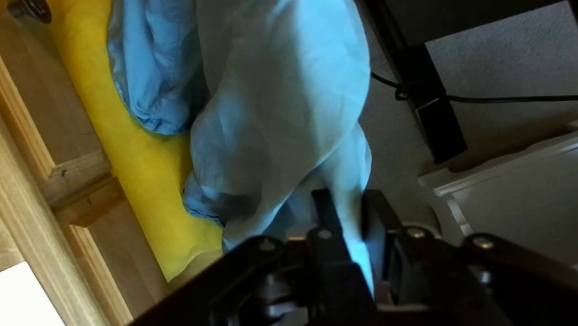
cloth (x, y): (279,88)
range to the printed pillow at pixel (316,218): No printed pillow in this image.
